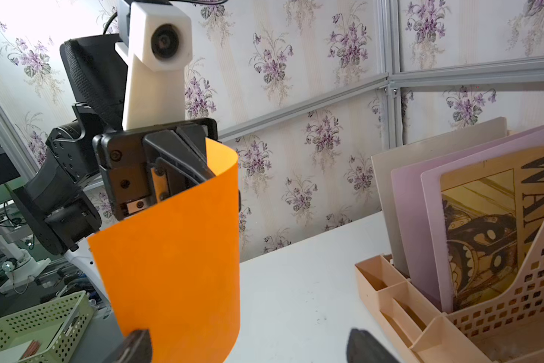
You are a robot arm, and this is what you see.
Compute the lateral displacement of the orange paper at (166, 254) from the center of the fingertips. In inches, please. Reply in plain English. Seen from the wrist camera, the orange paper at (166, 254) is offset from the fingertips by 1.3in left.
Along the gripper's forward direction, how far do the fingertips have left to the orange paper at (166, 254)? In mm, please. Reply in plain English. Along where the gripper points, the separation between its tips and the orange paper at (166, 254) is 20mm.
